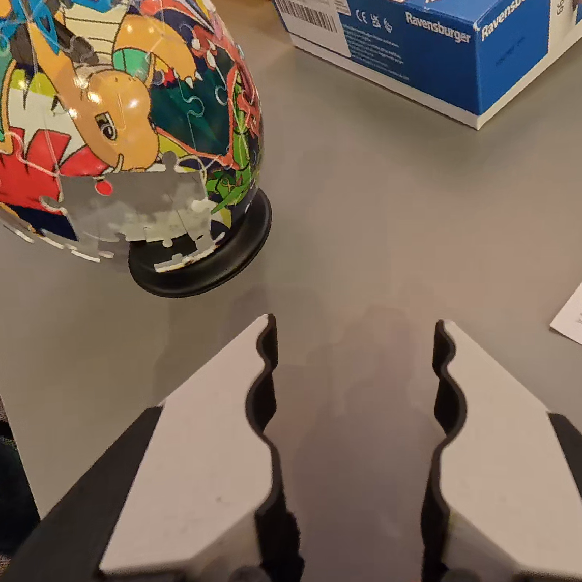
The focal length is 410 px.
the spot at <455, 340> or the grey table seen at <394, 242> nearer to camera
spot at <455, 340>
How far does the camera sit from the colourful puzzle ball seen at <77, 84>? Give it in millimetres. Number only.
153
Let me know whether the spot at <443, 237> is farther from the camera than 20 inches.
No.
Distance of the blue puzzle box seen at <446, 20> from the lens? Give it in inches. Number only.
8.2
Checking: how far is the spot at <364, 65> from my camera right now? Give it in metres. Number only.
0.293
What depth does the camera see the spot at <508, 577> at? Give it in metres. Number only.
0.052
